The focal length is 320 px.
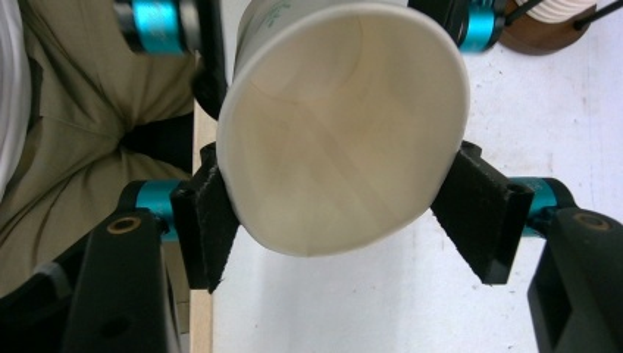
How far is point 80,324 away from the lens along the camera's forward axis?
0.047 metres

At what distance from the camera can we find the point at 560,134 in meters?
0.259

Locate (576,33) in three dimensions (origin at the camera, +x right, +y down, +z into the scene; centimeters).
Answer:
(21.1, -11.4, 25.2)

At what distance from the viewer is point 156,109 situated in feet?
1.153

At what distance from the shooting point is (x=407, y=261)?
235 millimetres

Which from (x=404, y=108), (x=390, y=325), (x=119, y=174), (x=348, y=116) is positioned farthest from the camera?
(x=119, y=174)

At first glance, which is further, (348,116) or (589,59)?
(589,59)

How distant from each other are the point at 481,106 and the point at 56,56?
36.7 centimetres

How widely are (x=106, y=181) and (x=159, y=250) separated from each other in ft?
0.947

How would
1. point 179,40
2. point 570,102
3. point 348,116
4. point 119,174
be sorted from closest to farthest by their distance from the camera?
point 179,40, point 348,116, point 570,102, point 119,174

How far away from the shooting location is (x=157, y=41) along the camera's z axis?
8.2 cm

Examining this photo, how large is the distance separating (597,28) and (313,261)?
1.003ft

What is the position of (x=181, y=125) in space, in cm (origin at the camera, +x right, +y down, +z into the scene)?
(-15.4, -6.0, 37.8)

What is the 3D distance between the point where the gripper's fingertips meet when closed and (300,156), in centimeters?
2.2

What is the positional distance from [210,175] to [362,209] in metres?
0.054

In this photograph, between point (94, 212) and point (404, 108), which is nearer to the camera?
point (404, 108)

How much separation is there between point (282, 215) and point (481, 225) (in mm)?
57

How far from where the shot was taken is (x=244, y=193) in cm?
9.1

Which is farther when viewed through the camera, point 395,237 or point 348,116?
point 395,237

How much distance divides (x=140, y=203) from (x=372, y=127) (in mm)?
81

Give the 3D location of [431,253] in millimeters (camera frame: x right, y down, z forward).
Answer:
(90, 58, 238)

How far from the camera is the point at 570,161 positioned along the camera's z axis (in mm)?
260

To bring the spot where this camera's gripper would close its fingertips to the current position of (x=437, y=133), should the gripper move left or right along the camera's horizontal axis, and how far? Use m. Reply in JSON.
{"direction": "right", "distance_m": 0.029}

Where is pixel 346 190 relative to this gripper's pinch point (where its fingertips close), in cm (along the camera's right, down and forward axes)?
(0.4, -0.1, 0.3)

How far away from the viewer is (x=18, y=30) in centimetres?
26.3

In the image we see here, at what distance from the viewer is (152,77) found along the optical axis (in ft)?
1.074

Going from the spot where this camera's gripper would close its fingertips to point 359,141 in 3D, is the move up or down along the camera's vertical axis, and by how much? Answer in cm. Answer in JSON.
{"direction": "up", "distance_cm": 2.0}
